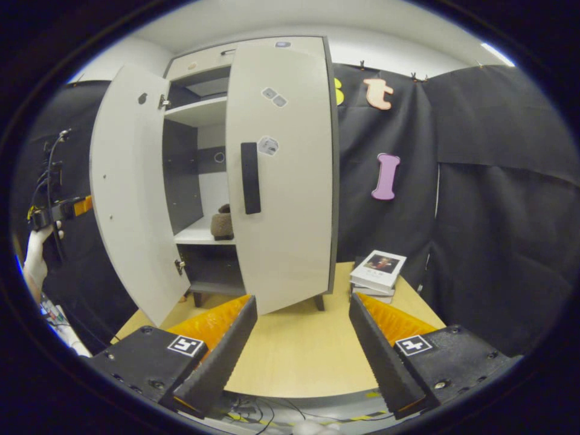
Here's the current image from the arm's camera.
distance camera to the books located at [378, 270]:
65.3 cm
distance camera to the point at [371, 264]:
70.6 cm
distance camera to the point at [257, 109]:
34.2 cm
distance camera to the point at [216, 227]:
48.7 cm
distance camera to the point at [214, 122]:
63.5 cm
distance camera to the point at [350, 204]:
100.5 cm
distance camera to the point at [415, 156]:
89.8 cm
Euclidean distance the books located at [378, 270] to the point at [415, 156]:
80.0 cm
